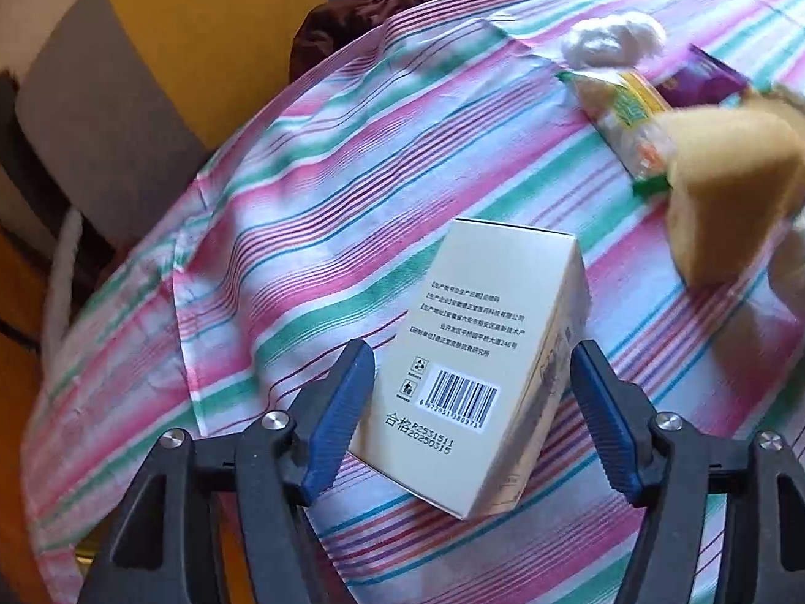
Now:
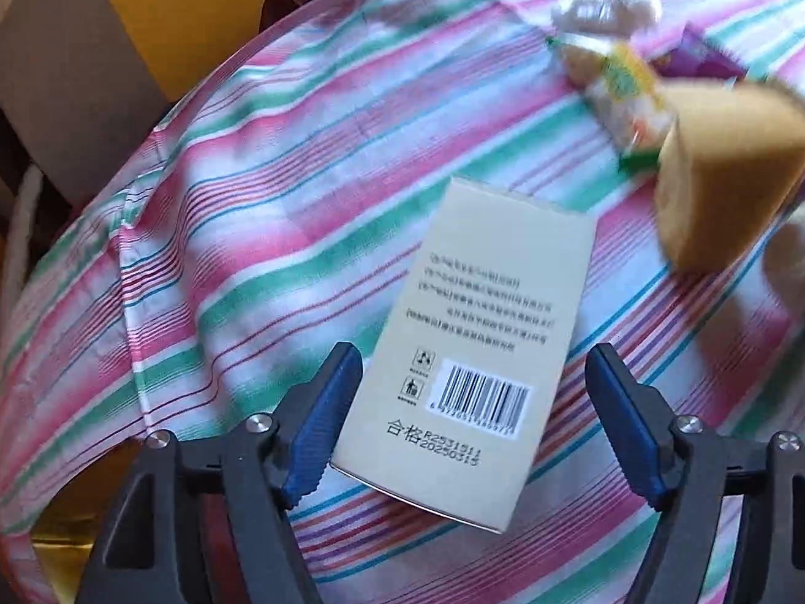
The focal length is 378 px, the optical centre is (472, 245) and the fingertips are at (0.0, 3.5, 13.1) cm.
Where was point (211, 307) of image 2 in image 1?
[266, 341]
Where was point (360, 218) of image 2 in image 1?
[400, 256]
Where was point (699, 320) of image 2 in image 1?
[713, 331]
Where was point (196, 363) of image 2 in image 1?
[253, 392]
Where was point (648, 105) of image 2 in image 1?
[656, 130]
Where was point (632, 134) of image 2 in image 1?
[643, 160]
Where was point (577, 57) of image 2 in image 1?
[588, 90]
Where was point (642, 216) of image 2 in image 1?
[657, 237]
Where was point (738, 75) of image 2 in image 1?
[742, 88]
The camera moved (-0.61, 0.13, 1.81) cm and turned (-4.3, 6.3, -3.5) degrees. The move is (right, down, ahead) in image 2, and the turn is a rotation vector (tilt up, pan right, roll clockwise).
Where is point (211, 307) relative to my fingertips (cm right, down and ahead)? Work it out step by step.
In image 1: (266, 341)
Lens distortion: too large to triangulate
Depth by eye ~ 14.8 cm
Right of the camera ~ -12.5 cm
Down from the camera ~ 3.0 cm
From the fingertips = (right, down, depth) - fingertips = (-12.5, 3.0, 14.8) - (0.0, 3.5, 13.1) = (-12.5, -0.5, 1.7) cm
Between the fingers? no
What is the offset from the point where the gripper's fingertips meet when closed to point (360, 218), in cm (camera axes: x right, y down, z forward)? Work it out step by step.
In image 1: (400, 256)
Lens distortion: small
Without the rotation = (400, 256) rotated by (4.3, -6.3, 3.5) degrees = (356, 222)
Shift in x = 356 - 360 = -4 px, too small to triangulate
Depth by eye ~ 17.6 cm
Right of the camera ~ -5.4 cm
Down from the camera ~ -1.3 cm
From the fingertips = (right, down, depth) - fingertips = (-5.4, -1.3, 17.6) - (0.0, 3.5, 13.1) = (-5.4, -4.8, 4.5) cm
Between the fingers? no
